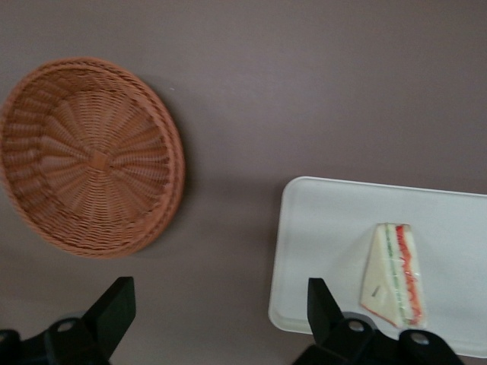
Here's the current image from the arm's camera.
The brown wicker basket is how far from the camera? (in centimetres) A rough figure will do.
47 cm
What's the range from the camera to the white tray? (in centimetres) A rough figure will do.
47 cm
